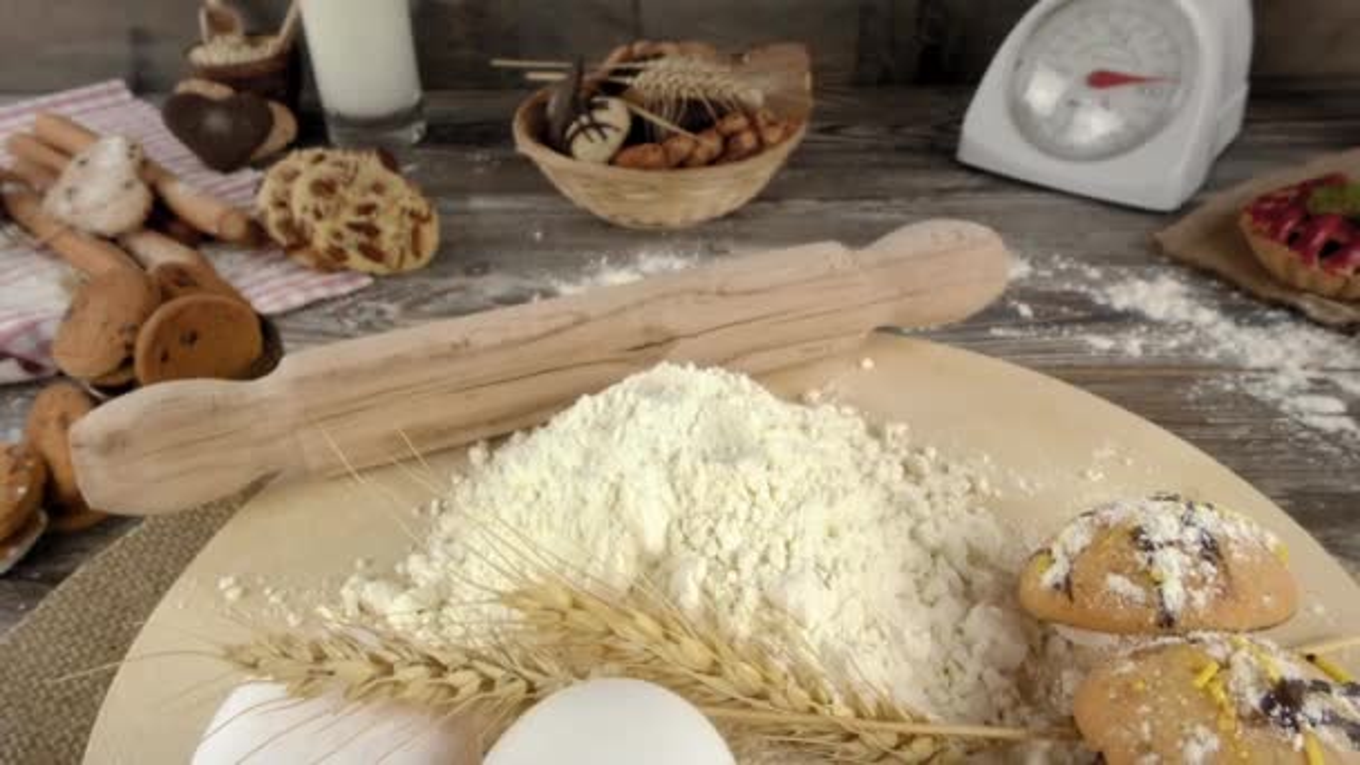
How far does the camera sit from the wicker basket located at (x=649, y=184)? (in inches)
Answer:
29.7 in.
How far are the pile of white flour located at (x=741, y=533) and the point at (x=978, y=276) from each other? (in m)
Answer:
0.180 m.
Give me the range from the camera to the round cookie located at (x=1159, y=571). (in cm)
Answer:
46.8 cm.
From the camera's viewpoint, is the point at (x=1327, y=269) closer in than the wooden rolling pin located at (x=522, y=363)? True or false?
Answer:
False.
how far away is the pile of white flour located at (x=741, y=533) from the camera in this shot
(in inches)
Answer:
19.8 in.
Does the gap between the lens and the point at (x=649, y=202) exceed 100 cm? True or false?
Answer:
False.
